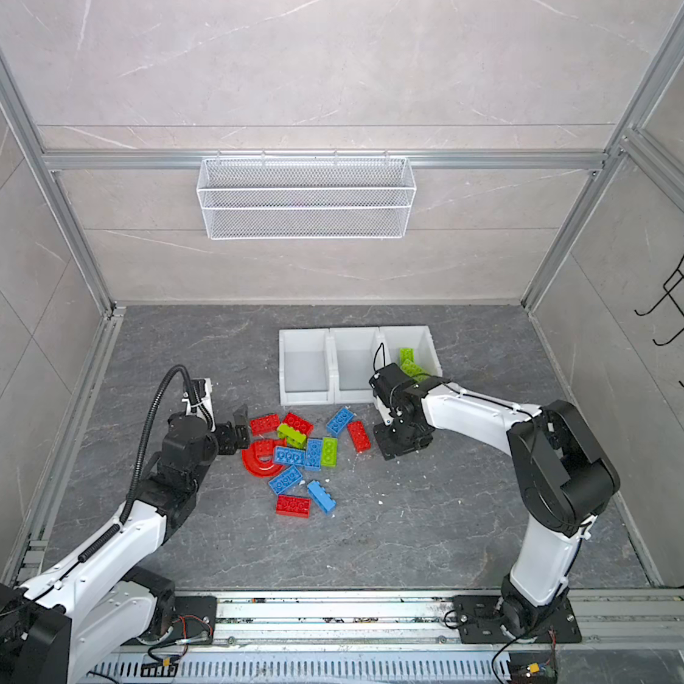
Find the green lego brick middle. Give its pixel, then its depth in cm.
(330, 446), 95.9 cm
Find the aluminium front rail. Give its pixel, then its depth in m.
(613, 622), 0.766 m
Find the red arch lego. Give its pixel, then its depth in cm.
(259, 459), 92.9 cm
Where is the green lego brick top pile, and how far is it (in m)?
(294, 437), 0.946 m
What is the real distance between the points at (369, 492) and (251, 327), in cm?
52.2
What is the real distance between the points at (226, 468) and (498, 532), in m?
0.55
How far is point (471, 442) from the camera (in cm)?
97.0
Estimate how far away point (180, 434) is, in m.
0.64
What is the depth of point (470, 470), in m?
0.93
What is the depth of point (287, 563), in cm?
81.4
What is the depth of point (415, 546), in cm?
83.2
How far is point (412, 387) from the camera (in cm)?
73.3
